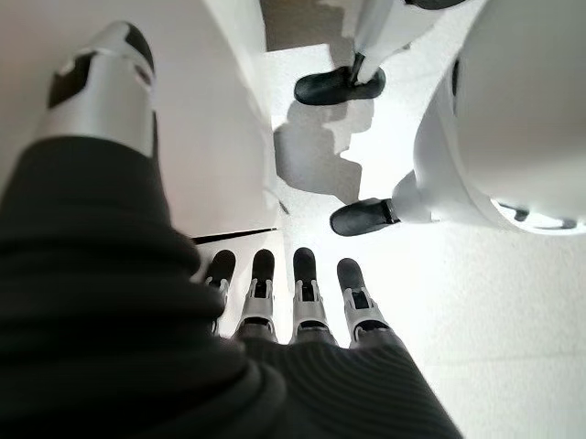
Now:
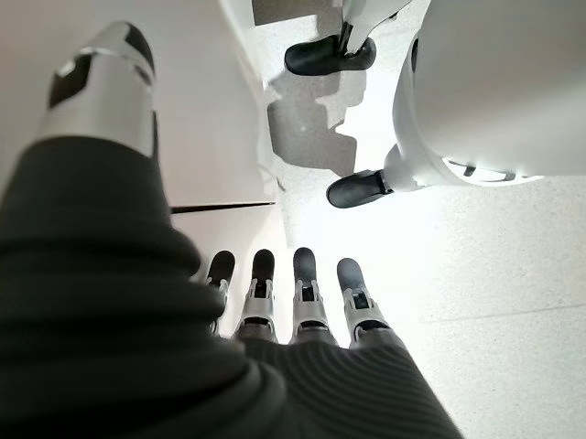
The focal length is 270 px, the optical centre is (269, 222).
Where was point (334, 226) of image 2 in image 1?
[337, 254]
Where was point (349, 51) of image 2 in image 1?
[359, 81]
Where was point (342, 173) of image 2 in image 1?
[347, 200]
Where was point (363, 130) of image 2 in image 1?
[369, 157]
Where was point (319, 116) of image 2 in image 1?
[324, 141]
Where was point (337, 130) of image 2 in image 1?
[342, 156]
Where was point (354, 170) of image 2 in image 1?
[359, 197]
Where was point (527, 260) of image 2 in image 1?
[540, 300]
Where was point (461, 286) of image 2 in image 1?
[471, 326]
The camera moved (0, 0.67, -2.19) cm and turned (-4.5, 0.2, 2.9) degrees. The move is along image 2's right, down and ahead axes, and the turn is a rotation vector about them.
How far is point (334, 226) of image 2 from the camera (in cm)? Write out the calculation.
Same point in image 1: (337, 254)
Lens distortion: small
Corrected for the turn = (337, 254) rotated by (4.5, -0.2, -2.9) degrees = (337, 229)
Disparity in x = 337 - 334 = 3 px, too small to triangulate
Estimated depth ≈ 56.8 cm
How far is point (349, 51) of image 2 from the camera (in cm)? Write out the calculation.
Same point in image 1: (359, 81)
Lens distortion: small
Corrected for the turn = (359, 81) rotated by (4.5, -0.2, -2.9) degrees = (354, 48)
Disparity in x = 354 - 349 = 5 px, too small to triangulate
Estimated depth ≈ 50.8 cm
